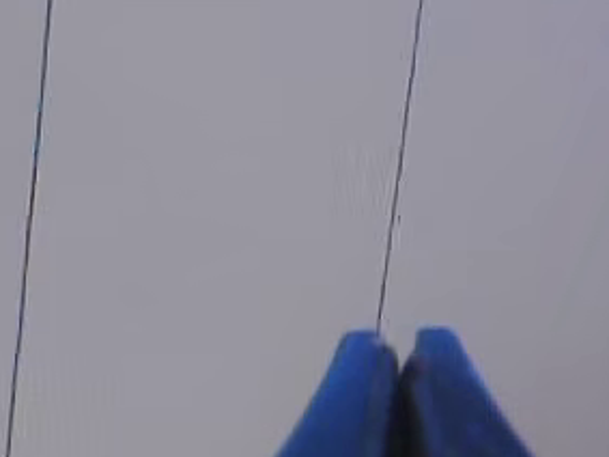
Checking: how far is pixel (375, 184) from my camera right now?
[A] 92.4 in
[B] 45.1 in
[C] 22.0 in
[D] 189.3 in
[B] 45.1 in
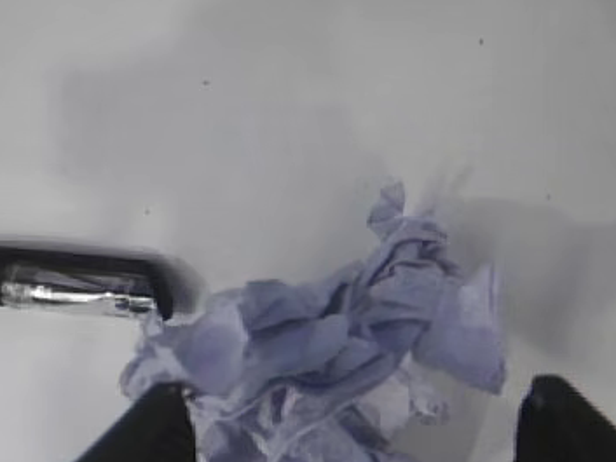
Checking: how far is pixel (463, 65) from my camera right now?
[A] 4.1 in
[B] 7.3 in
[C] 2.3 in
[B] 7.3 in
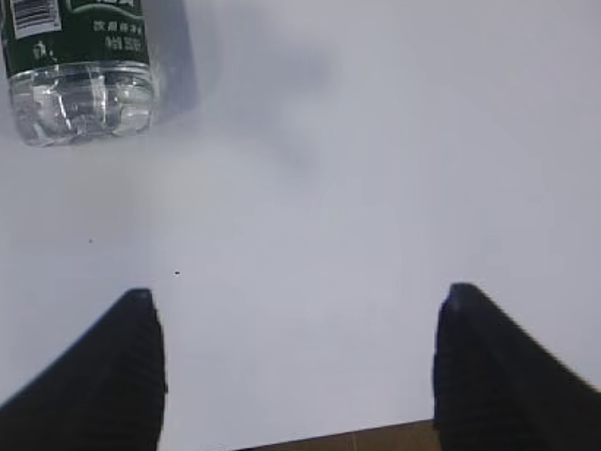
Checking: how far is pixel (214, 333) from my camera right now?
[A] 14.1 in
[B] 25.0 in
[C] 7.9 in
[A] 14.1 in
